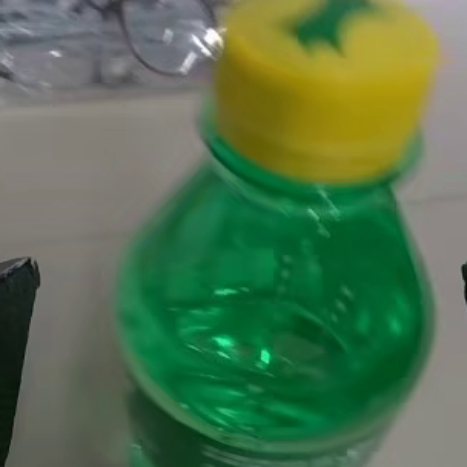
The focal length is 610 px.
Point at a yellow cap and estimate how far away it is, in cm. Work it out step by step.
Pixel: (327, 65)
Edges: (219, 61), (425, 104)
Apparent size = √((425 - 219)² + (104 - 61)²) = 210 px
True size ≈ 2.6 cm
Distance from the camera = focal length × true size / apparent size = 610 × 2.6 / 210 = 7.6 cm
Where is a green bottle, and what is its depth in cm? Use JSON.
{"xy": [317, 96], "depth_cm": 7.0}
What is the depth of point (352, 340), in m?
0.112
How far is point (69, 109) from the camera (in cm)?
31.7
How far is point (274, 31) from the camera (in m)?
0.075
